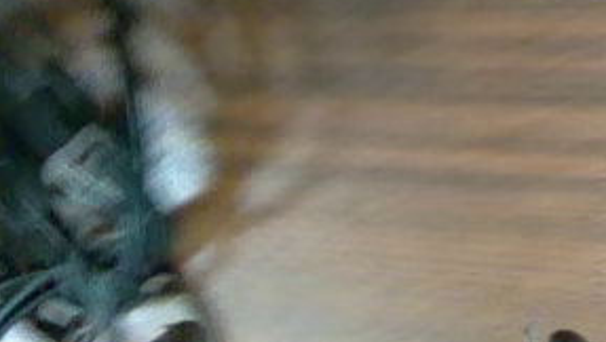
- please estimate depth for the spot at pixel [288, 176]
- 168mm.
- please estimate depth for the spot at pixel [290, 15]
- 147mm.
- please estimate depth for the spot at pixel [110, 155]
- 185mm.
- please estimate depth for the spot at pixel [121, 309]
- 212mm.
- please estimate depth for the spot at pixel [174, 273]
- 203mm.
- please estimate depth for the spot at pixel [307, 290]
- 183mm.
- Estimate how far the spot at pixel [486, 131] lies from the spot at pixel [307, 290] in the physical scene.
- 69mm.
